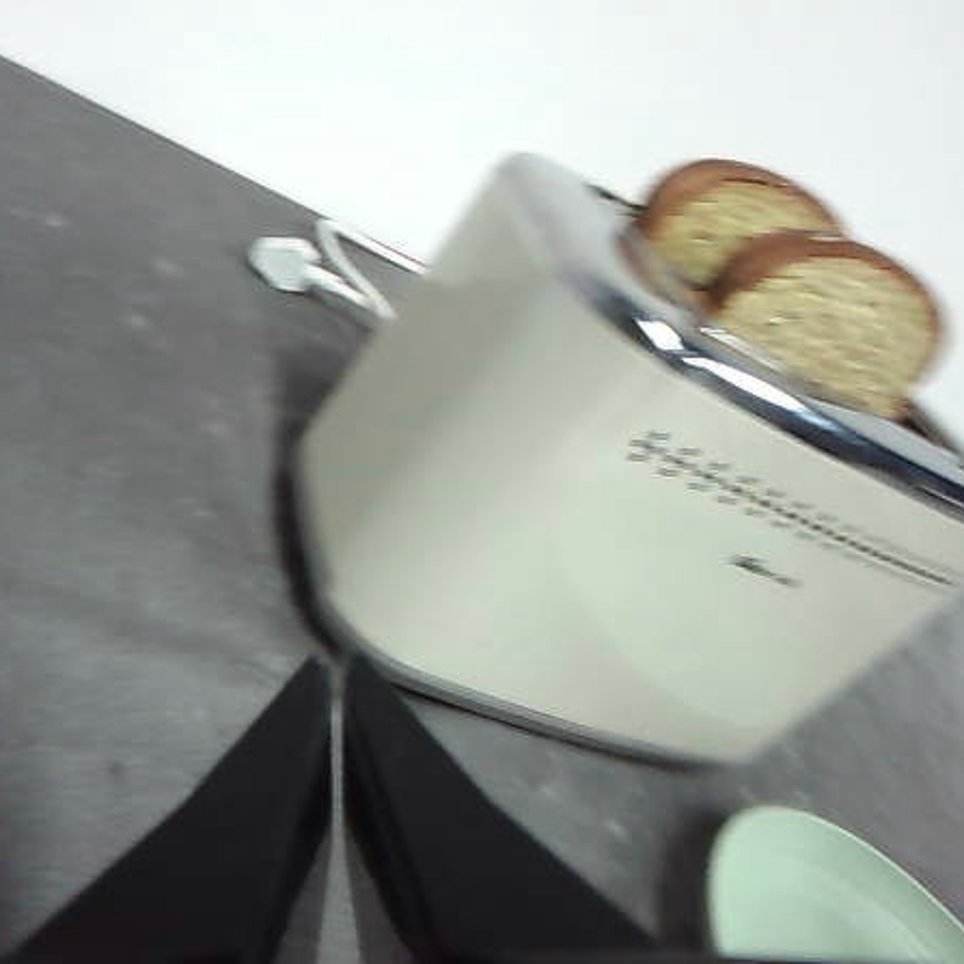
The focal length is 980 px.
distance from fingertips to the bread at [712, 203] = 32 cm
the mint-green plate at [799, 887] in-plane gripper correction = 20 cm to the right, 27 cm down
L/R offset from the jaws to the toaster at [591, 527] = 9 cm to the right
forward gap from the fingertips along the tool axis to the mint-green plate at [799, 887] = 24 cm
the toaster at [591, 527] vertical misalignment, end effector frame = 7 cm down
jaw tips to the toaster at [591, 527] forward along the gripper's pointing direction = 20 cm
